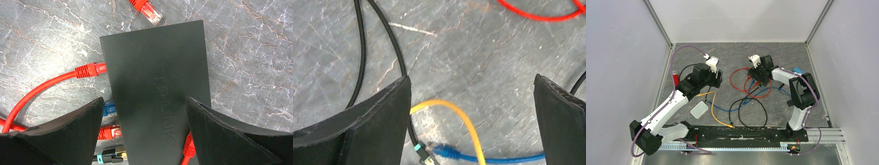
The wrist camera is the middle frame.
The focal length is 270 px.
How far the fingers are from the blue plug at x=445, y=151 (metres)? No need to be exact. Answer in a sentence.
The blue plug at x=445, y=151 is 0.22 m away.

